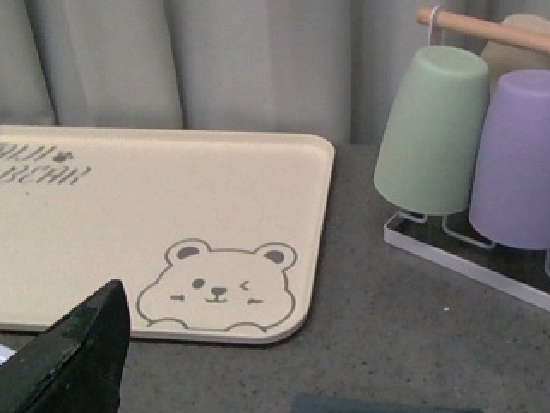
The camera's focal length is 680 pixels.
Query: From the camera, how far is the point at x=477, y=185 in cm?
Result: 46.6 centimetres
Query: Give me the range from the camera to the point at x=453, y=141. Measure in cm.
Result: 45.8 centimetres
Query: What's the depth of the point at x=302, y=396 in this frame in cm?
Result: 42.3 centimetres
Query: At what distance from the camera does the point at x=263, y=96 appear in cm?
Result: 68.1 centimetres
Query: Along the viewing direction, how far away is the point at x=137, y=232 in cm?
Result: 59.3 centimetres
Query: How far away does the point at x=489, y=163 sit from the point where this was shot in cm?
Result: 44.5 centimetres
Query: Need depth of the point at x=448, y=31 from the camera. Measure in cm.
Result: 50.7 centimetres
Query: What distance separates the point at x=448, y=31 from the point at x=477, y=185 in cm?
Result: 12.7 centimetres
